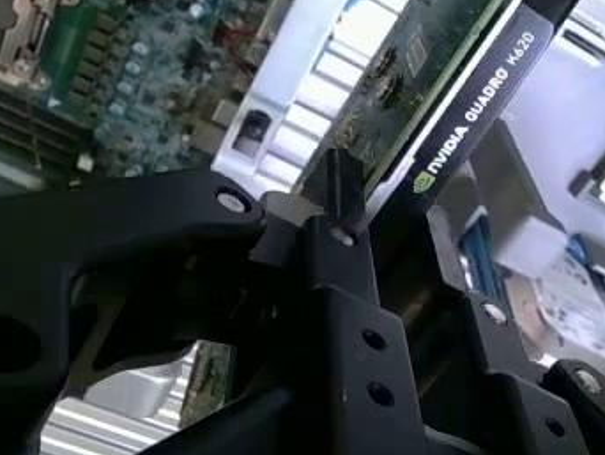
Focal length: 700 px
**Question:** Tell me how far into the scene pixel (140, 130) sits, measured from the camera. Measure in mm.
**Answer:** 433 mm.

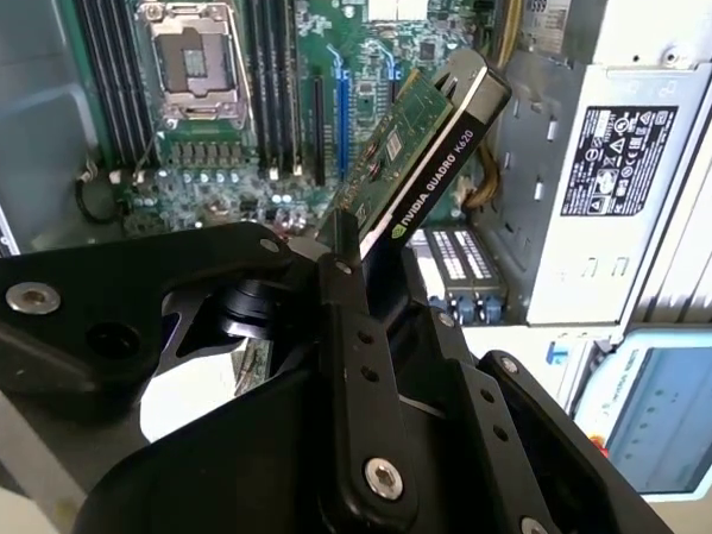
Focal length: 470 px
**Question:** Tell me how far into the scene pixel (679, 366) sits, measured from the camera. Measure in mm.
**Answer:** 539 mm.

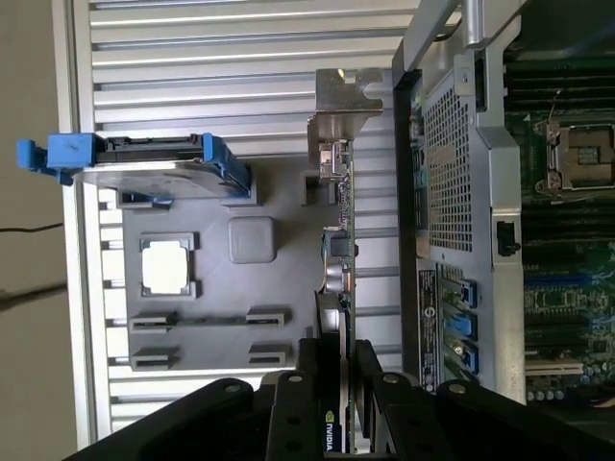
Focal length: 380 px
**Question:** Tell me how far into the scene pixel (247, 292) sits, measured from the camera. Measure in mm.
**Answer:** 372 mm.

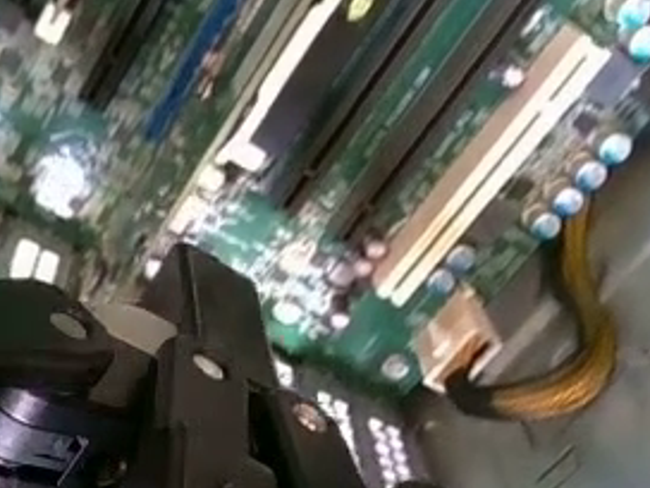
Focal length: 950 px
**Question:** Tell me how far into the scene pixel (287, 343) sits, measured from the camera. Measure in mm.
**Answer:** 298 mm.

